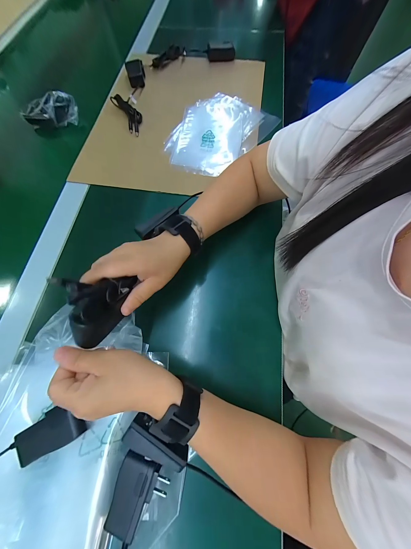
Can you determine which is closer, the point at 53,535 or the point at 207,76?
the point at 53,535

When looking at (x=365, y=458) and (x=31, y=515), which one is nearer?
(x=365, y=458)

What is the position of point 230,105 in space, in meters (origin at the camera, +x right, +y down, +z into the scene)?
(0.062, -0.420, 0.490)

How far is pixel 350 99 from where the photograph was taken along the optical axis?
17.9 cm

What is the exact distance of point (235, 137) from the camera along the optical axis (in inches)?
18.02

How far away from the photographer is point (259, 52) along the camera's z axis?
2.320 ft

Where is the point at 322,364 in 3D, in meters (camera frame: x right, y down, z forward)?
(0.111, 0.086, 0.188)

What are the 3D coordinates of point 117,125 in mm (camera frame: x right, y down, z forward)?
(-204, -347, 459)

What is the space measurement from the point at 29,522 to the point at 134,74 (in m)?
0.856

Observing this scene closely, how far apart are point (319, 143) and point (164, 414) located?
1.004 ft

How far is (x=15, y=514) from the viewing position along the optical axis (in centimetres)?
22.6

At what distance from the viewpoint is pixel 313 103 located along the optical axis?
1.056 metres

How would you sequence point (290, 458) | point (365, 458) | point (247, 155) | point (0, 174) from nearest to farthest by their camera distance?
point (365, 458) < point (290, 458) < point (247, 155) < point (0, 174)

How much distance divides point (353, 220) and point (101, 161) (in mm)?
540

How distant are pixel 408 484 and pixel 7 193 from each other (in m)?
0.922

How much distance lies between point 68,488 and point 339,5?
4.286 feet

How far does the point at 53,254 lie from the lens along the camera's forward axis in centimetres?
44.5

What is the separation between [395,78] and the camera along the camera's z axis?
0.466 feet

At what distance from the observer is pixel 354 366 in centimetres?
16.4

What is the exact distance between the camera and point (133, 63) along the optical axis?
0.520 m

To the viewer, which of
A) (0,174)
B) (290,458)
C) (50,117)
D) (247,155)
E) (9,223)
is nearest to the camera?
(290,458)

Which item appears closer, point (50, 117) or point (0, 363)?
point (0, 363)

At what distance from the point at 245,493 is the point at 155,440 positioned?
0.327 feet
